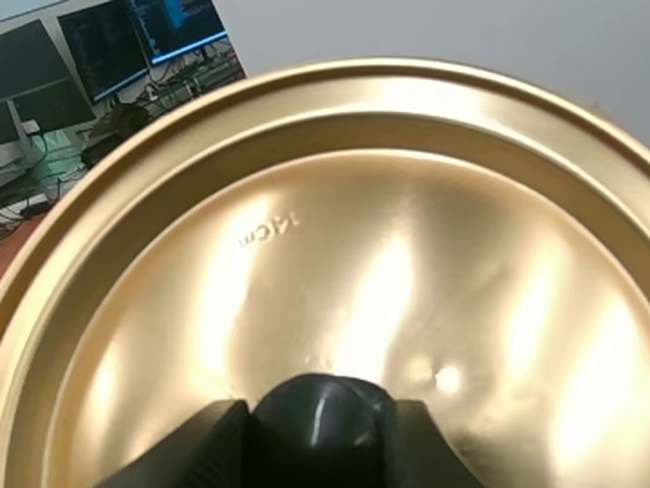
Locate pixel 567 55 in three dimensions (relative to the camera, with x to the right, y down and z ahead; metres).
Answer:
(0.178, -0.139, 0.502)

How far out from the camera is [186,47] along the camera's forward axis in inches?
149.24

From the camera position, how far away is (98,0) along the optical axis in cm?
333.4

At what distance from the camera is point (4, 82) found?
2.721m

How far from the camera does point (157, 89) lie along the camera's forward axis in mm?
3605

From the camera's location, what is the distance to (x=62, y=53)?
271.5cm

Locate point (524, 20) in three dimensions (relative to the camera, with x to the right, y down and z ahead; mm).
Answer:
(146, -163, 503)

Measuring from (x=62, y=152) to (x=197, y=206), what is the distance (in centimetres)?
278.7

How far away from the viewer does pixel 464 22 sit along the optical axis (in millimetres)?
526

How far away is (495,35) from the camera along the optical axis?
52.0 centimetres

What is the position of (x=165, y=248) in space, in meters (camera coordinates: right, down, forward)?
(-0.036, 0.001, 0.166)

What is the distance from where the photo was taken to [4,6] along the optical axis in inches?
152.36

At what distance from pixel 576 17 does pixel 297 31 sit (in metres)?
0.232

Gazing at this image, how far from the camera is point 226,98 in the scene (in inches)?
6.54

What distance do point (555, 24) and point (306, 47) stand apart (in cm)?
21.1

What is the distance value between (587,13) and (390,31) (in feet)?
0.505
